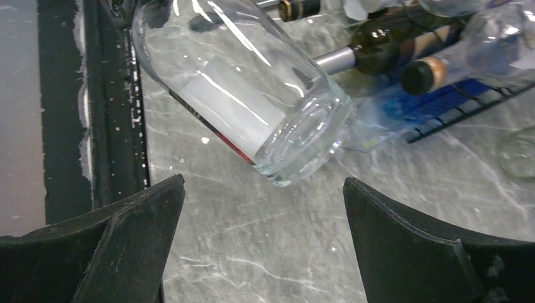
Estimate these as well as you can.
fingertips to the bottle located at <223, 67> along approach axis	7.4 cm
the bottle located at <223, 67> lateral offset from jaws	2.6 cm left
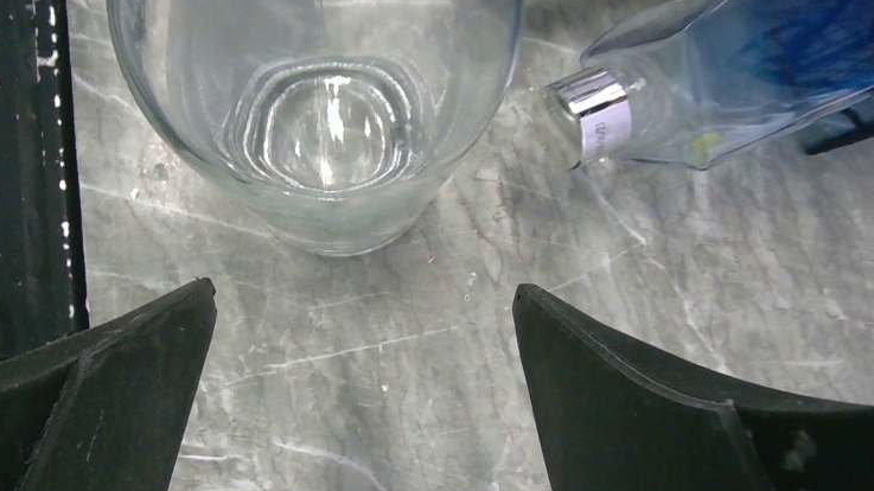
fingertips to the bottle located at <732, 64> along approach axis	7.5 cm
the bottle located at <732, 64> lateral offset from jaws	12.6 cm right
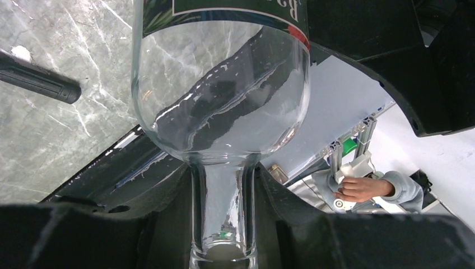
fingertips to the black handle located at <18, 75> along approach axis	7.0 cm
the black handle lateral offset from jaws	16.2 cm left
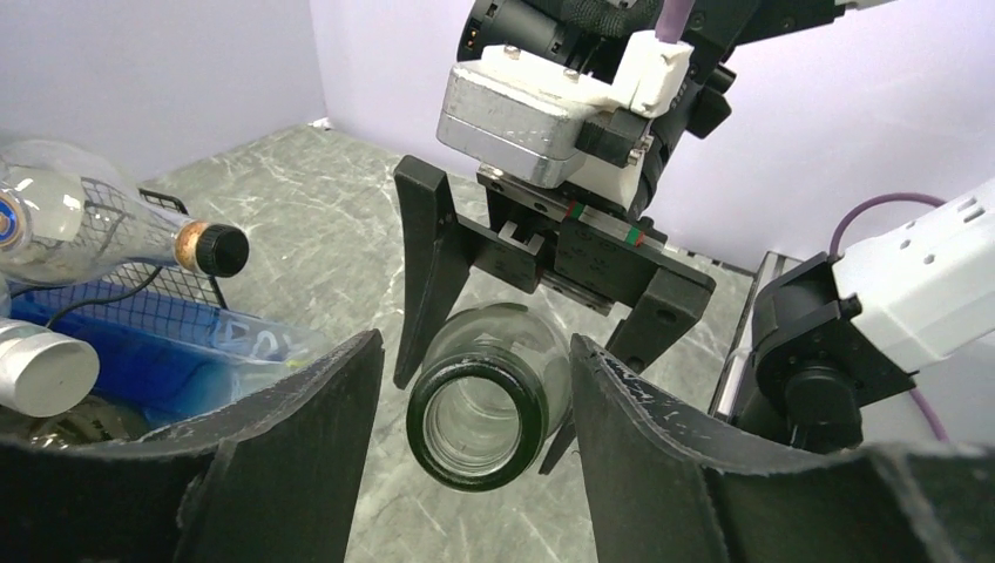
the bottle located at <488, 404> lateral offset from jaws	0.4 cm right
